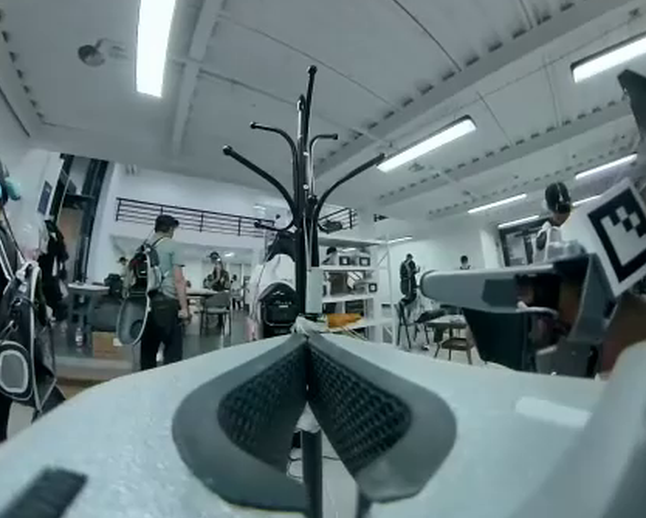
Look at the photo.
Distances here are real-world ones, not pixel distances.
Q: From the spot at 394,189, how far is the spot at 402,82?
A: 2.30 m.
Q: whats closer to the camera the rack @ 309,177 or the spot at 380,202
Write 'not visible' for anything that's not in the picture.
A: The rack @ 309,177.
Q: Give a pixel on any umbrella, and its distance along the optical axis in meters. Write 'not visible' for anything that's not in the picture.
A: not visible
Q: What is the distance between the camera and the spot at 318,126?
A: 2.25 m.
